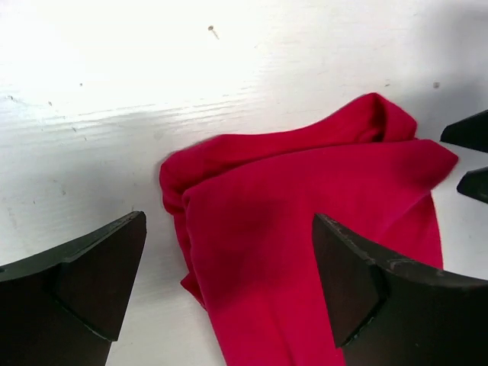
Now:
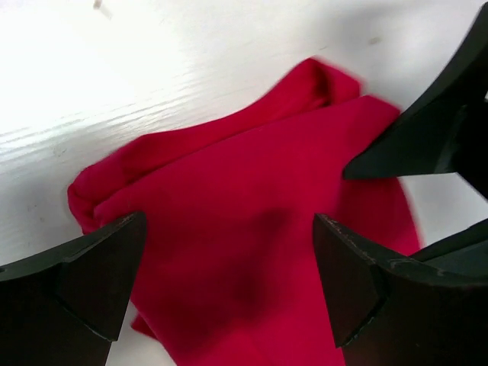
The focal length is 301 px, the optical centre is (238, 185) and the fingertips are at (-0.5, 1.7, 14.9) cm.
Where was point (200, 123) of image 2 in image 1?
[269, 133]
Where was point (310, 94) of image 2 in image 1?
[367, 124]
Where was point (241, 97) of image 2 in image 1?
[306, 117]
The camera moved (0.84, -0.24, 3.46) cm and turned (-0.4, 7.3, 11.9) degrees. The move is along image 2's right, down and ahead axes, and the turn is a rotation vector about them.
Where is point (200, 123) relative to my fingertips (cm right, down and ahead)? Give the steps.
In image 1: (269, 133)
Lens distortion: small
Without the rotation = (269, 133) rotated by (0.4, -7.3, -11.9) degrees = (219, 130)
Parallax in x = 219 - 200 = 19 px
Pixels from centre = 219 - 238 = -19 px
Depth = (focal length * move right - pixels from centre * move ahead) / parallax = (301 * 0.84 - (-19) * 3.46) / 19 = (252.84 - (-65.74)) / 19 = 318.58 / 19 = 16.8 cm
Right of the camera = (x - centre x) * depth / focal length = (200 - 238) * 16.8 / 301 = -2.1 cm
Down from the camera = (y - centre y) * depth / focal length = (123 - 185) * 16.8 / 301 = -3.5 cm
From the fingertips = (right, down, depth) - fingertips = (-2.1, -3.5, 16.8) - (-0.5, 1.7, 14.9) = (-1.6, -5.2, 1.9) cm
Between the fingers? no
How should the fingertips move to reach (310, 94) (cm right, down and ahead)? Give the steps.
In image 1: (367, 124)
Lens distortion: small, but the point shifts too little to triangulate reliably
Depth ≈ 20.3 cm
Right of the camera = (x - centre x) * depth / focal length = (310 - 238) * 20.3 / 301 = 4.9 cm
Down from the camera = (y - centre y) * depth / focal length = (94 - 185) * 20.3 / 301 = -6.1 cm
From the fingertips = (right, down, depth) - fingertips = (4.9, -6.1, 20.3) - (-0.5, 1.7, 14.9) = (5.4, -7.8, 5.4) cm
Between the fingers? no
